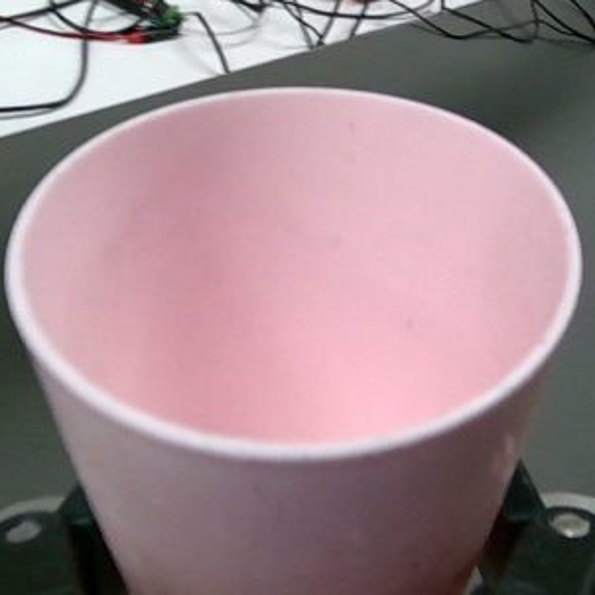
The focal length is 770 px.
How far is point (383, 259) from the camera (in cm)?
13.5
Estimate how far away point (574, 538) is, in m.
0.110
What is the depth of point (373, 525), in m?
0.080
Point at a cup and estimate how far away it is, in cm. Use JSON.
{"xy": [298, 365], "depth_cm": 14.8}
